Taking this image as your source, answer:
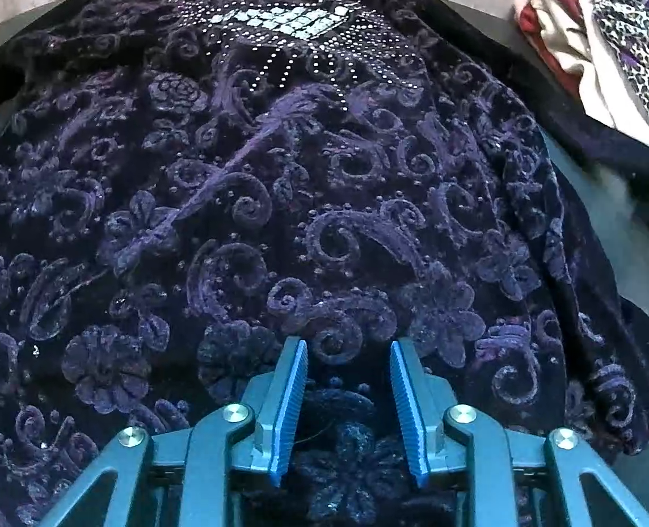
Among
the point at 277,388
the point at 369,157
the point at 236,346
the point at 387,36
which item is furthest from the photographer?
the point at 387,36

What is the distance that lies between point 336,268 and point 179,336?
2.50 inches

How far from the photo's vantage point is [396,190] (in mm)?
156

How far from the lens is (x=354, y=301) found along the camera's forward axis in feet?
0.422

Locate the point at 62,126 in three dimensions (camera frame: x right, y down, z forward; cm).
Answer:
(-14.6, -7.3, 14.1)

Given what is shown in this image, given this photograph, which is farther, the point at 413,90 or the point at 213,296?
the point at 413,90

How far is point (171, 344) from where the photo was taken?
0.365 feet

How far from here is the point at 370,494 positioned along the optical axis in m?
0.098

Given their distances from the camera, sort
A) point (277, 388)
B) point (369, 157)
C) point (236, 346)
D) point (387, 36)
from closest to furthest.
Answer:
point (277, 388) → point (236, 346) → point (369, 157) → point (387, 36)

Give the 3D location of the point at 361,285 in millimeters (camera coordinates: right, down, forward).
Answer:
(14, 8, 132)

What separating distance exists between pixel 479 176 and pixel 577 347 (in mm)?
103

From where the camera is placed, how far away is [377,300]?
0.424ft

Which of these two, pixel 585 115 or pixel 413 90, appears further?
pixel 585 115

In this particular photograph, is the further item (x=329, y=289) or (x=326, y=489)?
(x=329, y=289)

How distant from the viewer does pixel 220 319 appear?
0.118m

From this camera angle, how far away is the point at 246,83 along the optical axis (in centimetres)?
17.9

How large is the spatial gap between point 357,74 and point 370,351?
172 millimetres

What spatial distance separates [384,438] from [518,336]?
71 millimetres

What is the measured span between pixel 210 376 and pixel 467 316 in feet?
0.328

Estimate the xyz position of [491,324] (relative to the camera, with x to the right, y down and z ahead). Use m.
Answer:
(0.068, 0.026, 0.131)

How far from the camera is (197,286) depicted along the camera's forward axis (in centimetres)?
12.2

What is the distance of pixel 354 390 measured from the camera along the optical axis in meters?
0.117

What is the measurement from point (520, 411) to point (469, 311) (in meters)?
0.048
